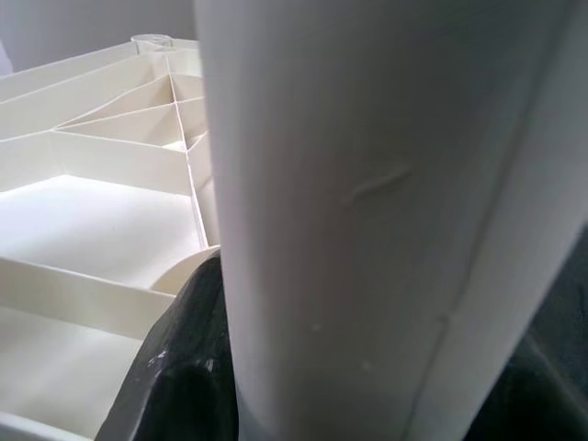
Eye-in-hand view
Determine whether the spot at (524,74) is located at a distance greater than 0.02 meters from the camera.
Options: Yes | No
Yes
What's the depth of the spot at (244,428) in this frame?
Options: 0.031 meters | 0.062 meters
0.062 meters
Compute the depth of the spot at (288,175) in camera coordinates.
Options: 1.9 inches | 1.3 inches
1.9 inches
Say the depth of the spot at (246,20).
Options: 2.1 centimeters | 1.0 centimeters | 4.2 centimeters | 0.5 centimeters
4.2 centimeters
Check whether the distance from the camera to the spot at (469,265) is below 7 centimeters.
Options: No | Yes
Yes
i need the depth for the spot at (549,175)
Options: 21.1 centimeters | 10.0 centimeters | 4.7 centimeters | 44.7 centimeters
4.7 centimeters
